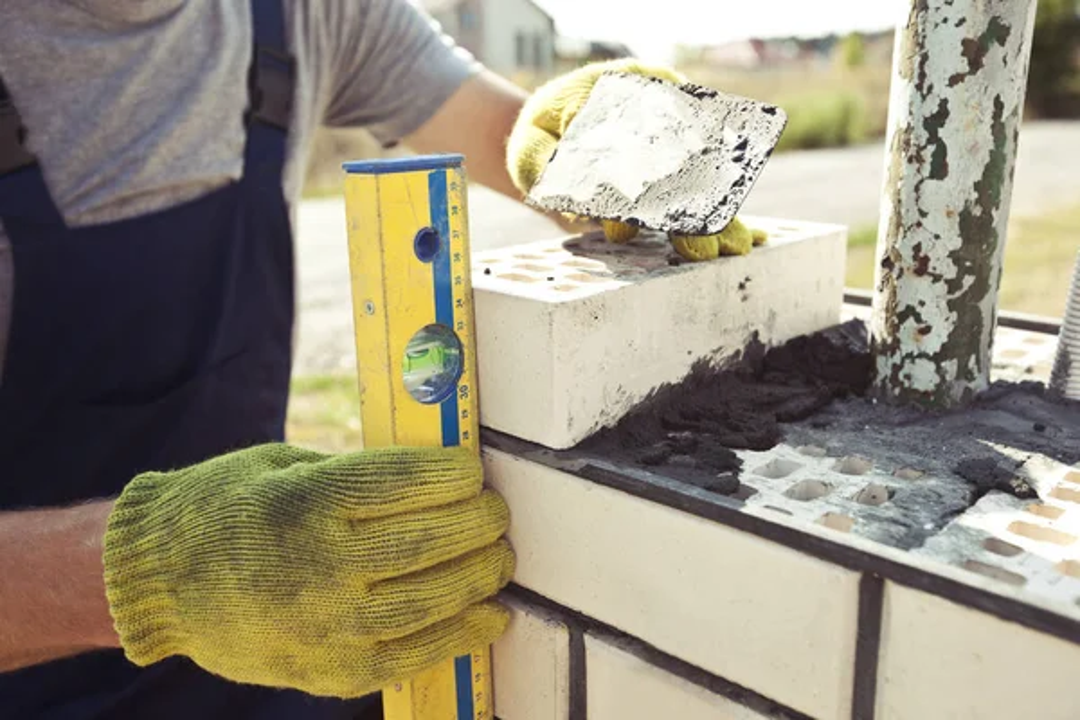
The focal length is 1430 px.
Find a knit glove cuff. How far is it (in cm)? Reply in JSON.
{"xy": [141, 571], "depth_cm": 66.6}
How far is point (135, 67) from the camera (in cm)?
89.5
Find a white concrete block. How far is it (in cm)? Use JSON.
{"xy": [632, 319], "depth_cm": 66.6}
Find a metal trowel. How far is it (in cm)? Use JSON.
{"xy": [659, 155], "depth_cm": 68.3}
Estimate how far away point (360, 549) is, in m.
0.626
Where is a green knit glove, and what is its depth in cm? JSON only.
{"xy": [310, 564], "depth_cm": 63.2}
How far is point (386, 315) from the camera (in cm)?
63.0
